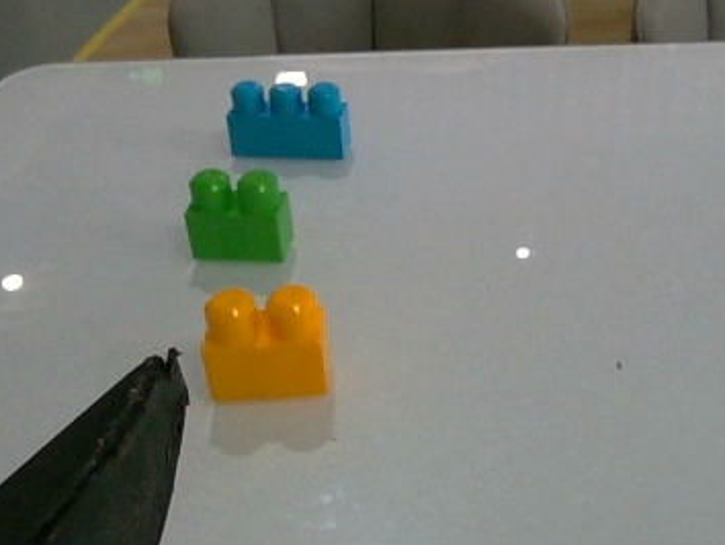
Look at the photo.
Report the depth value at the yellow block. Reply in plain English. The camera depth at the yellow block is 16.7 inches.
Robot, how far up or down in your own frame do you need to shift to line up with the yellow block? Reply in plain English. In end-effector coordinates, the vertical delta from the gripper's pointing axis to the yellow block is 8.8 inches down.
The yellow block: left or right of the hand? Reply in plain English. The yellow block is positioned to the gripper's left.
